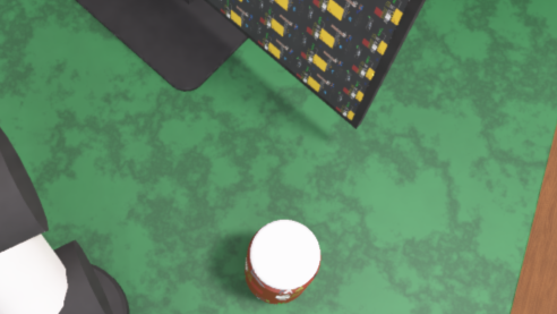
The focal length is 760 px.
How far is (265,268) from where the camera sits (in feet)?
2.409

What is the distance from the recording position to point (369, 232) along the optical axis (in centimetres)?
89.5

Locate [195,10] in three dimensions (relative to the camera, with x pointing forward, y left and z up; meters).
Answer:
(0.949, 0.104, 0.182)

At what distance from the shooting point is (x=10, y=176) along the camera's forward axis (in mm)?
517

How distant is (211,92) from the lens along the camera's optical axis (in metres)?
0.931

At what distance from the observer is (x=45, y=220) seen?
0.581m

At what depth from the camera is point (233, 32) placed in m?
0.944

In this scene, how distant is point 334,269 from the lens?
88.0cm

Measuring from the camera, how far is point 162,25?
941 mm

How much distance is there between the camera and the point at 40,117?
0.909 m
